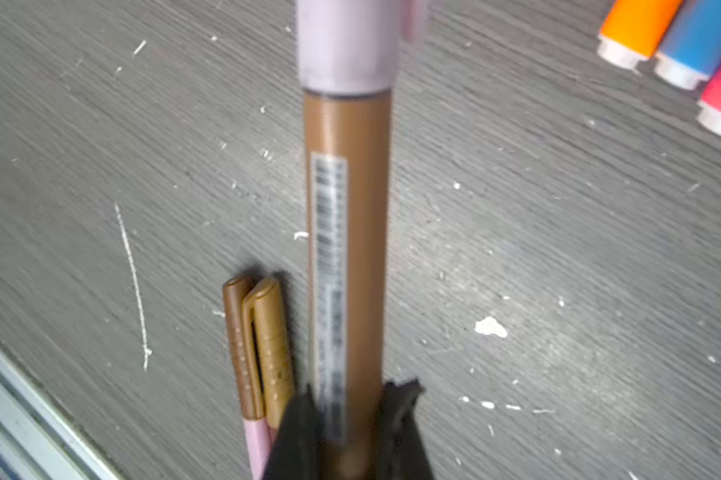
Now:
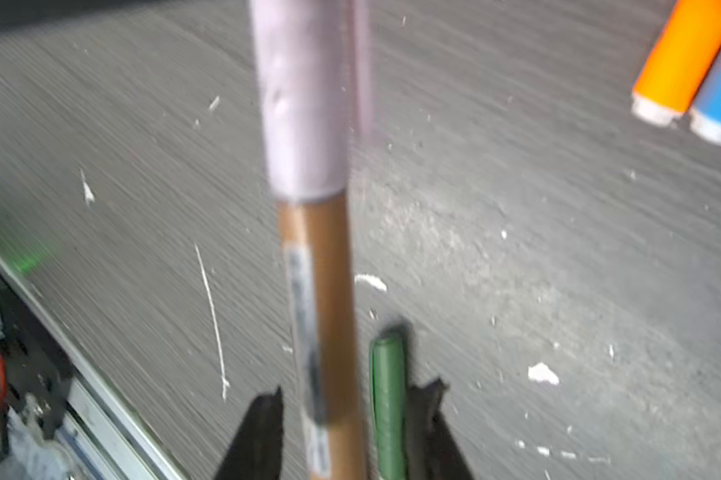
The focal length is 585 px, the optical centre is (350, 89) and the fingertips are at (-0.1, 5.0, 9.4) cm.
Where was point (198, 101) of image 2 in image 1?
[121, 44]
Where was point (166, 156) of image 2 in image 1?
[82, 106]
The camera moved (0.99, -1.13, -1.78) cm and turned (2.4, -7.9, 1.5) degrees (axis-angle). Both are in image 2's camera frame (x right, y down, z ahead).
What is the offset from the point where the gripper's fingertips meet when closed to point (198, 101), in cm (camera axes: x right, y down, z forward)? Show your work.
In image 1: (121, 44)
Lens distortion: small, but non-square pixels can throw off triangulation
Depth by eye ~ 30.0 cm
Right of the camera = (x - centre x) * depth / focal length = (198 - 350) * 30.0 / 585 = -7.8 cm
Down from the camera = (y - centre y) * depth / focal length = (101 - 89) * 30.0 / 585 = 0.6 cm
From the fingertips = (right, down, depth) - fingertips = (-7.8, 0.6, 30.0) - (-0.1, 5.0, 9.4) = (-7.7, -4.4, 20.6) cm
Between the fingers? no
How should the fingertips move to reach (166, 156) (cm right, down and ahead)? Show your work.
In image 1: (82, 106)
Lens distortion: small, but non-square pixels can throw off triangulation
Depth by eye ~ 31.8 cm
Right of the camera ~ -10.0 cm
Down from the camera ~ 3.4 cm
From the fingertips = (right, down, depth) - fingertips = (-10.0, 3.4, 31.8) - (-0.1, 5.0, 9.4) = (-9.9, -1.6, 22.4) cm
Between the fingers? no
